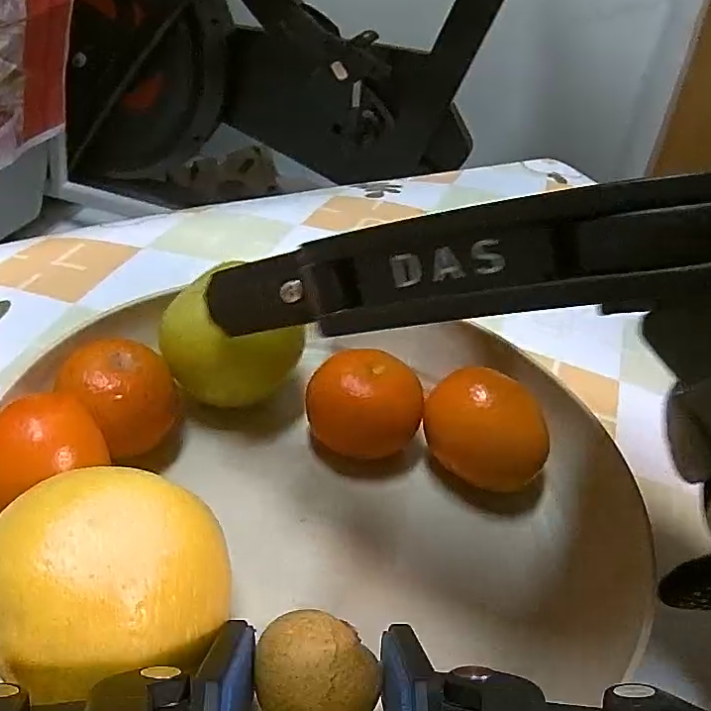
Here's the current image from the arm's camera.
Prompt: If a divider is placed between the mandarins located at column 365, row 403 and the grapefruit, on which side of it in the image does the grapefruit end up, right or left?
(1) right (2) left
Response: 2

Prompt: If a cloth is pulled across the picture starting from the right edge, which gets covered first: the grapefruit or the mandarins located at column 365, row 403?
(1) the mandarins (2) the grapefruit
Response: 1

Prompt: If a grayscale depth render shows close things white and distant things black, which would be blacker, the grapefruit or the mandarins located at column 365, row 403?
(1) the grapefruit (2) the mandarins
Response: 2

